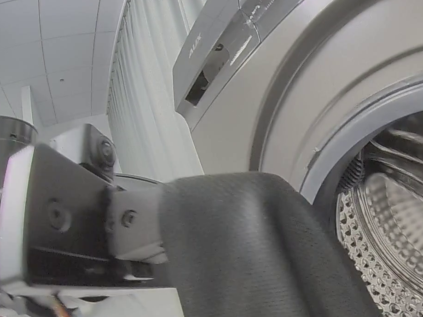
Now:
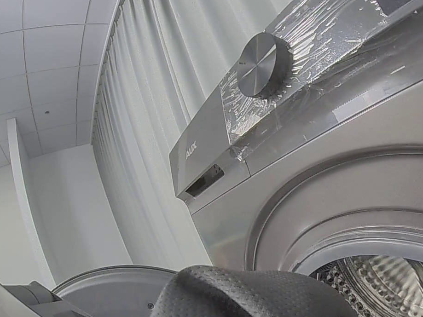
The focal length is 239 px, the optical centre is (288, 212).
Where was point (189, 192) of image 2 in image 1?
[189, 99]
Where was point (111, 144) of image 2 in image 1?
[125, 111]
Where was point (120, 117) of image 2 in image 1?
[135, 82]
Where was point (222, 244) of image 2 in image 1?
[221, 162]
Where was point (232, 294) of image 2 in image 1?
moved
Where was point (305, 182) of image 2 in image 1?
[330, 34]
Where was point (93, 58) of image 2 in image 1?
[109, 23]
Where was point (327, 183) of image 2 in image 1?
[361, 27]
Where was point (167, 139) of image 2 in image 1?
hidden
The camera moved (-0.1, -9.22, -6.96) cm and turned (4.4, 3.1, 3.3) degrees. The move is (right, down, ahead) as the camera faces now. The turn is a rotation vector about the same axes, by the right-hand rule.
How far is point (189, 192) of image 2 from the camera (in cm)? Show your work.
In image 1: (189, 99)
Lens distortion: too large to triangulate
Depth by eye ≈ 38.2 cm
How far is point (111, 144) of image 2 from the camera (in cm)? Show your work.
In image 1: (125, 111)
Lens distortion: too large to triangulate
Depth by eye ≈ 252.6 cm
